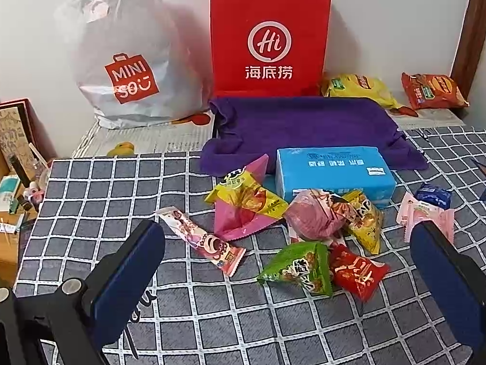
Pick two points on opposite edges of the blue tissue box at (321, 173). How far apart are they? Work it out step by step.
Real size ≈ 16.1 cm
Edges: (276, 171), (393, 178)
Size in the image = √((393 − 276)² + (178 − 171)²) = 117 px
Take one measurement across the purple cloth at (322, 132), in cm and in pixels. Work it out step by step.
Real size ≈ 34.0 cm
Edges: (214, 137), (398, 130)
Size in the image = √((398 − 214)² + (137 − 130)²) = 184 px
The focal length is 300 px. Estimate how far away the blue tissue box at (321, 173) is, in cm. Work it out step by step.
Distance from the camera = focal length × real size / size in the image = 300 × 16.1 / 117 = 41.3 cm
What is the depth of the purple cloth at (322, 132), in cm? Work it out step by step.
Distance from the camera = focal length × real size / size in the image = 300 × 34.0 / 184 = 55.4 cm
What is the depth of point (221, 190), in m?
0.35
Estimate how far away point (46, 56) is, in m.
0.54
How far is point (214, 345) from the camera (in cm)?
23.5
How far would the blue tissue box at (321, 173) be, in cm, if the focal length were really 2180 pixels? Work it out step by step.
Distance from the camera = focal length × real size / size in the image = 2180 × 16.1 / 117 = 300.0 cm
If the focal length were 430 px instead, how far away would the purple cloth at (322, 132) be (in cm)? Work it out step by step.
Distance from the camera = focal length × real size / size in the image = 430 × 34.0 / 184 = 79.5 cm
